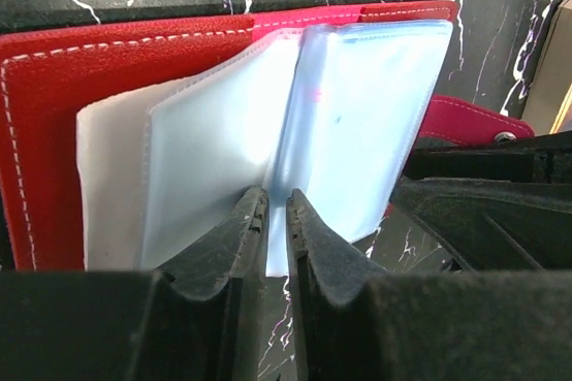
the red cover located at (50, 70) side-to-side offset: left: 4.2 cm
